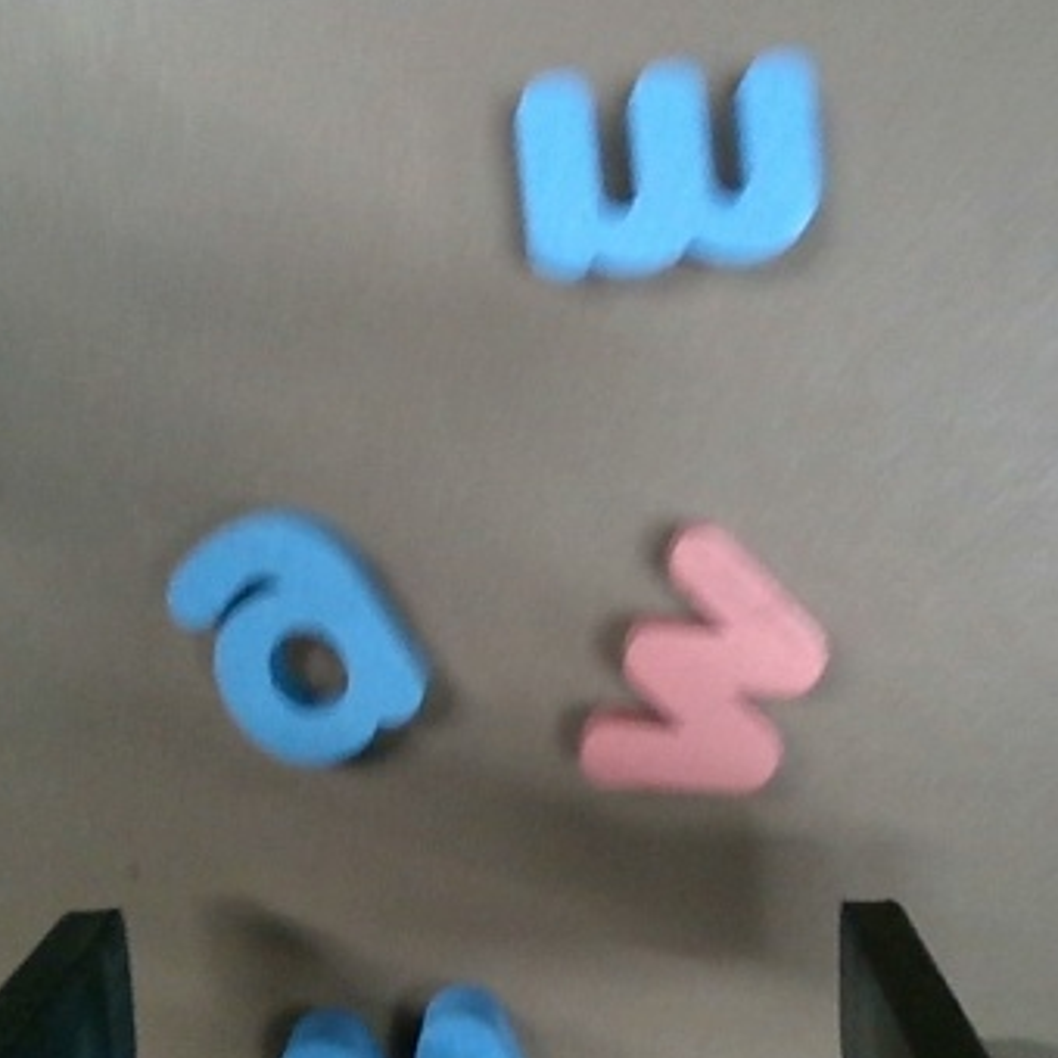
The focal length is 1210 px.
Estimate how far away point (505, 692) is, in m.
0.16
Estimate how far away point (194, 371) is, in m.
0.16
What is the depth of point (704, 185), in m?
0.15
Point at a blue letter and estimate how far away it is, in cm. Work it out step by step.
Pixel: (577, 231)
Edge pixels: (519, 180), (820, 153)
Size in the image = √((820 - 519)² + (180 - 153)²) = 302 px
True size ≈ 3.7 cm
Distance = focal length × true size / size in the image = 1210 × 3.7 / 302 = 14.8 cm
